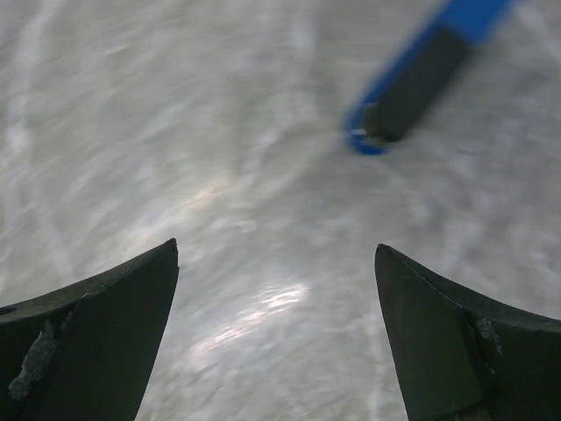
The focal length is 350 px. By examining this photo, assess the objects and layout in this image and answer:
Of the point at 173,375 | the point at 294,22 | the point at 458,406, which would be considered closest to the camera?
the point at 458,406

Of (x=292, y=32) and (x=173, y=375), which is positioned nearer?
(x=292, y=32)

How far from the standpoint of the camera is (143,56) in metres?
0.24

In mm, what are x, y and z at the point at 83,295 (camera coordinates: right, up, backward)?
(-53, -22, -89)

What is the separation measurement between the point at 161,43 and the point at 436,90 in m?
0.18

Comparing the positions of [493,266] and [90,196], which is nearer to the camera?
[493,266]

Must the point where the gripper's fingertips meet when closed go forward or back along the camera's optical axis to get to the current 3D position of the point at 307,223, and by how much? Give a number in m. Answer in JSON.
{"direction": "forward", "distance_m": 0.096}

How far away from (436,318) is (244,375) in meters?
0.22

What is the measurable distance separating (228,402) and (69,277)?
0.16 metres

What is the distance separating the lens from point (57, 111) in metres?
0.25

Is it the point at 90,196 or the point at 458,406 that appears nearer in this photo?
the point at 458,406

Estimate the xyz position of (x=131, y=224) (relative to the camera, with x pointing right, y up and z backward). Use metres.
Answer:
(-0.117, -0.012, -0.259)

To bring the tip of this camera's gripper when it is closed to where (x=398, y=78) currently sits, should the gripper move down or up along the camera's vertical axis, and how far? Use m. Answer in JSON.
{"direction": "up", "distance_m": 0.081}

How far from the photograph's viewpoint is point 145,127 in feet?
0.80

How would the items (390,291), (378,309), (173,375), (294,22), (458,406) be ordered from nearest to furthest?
(458,406), (390,291), (294,22), (378,309), (173,375)

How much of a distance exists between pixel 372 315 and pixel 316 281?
47 millimetres

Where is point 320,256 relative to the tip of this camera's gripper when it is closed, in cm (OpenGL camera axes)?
(2.9, -1.6, -9.9)

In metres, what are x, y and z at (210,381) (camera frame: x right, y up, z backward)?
(-0.061, -0.139, -0.275)

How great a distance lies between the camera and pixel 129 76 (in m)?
0.24

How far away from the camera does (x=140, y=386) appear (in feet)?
0.37

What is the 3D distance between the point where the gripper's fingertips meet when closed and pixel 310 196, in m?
0.10

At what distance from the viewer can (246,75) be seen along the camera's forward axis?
23.2 cm

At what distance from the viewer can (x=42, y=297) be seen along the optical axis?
0.291 ft

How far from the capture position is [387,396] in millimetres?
261

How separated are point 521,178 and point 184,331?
26.6cm

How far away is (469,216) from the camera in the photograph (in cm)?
23.2

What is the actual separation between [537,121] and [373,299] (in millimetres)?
159
